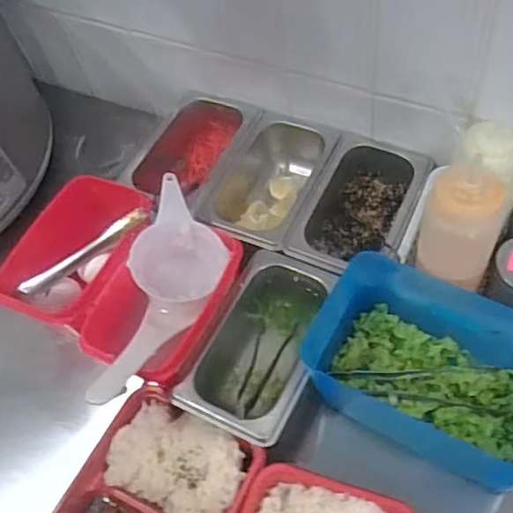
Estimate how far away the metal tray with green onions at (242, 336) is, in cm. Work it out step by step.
Endpoints: (305, 263), (219, 427)
Actual span ~ 17.9 cm
Apparent span = sqrt((305 - 219)**2 + (427 - 263)**2) = 185 px
Focal length ~ 590 px
Depth = focal length * actual span / apparent span = 590 * 17.9 / 185 = 57.1 cm
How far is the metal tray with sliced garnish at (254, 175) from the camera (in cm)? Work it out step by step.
Endpoints: (293, 119), (233, 234)
Actual span ~ 14.7 cm
Apparent span = sqrt((293 - 233)**2 + (234 - 119)**2) = 130 px
Depth = focal length * actual span / apparent span = 590 * 14.7 / 130 = 66.7 cm
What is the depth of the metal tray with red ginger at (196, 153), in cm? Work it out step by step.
Endpoints: (229, 101), (154, 196)
Actual span ~ 14.1 cm
Apparent span = sqrt((229 - 154)**2 + (196 - 101)**2) = 121 px
Depth = focal length * actual span / apparent span = 590 * 14.1 / 121 = 68.8 cm
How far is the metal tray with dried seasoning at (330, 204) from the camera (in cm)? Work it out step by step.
Endpoints: (384, 143), (329, 271)
Actual span ~ 15.1 cm
Apparent span = sqrt((384 - 329)**2 + (271 - 143)**2) = 139 px
Depth = focal length * actual span / apparent span = 590 * 15.1 / 139 = 64.1 cm
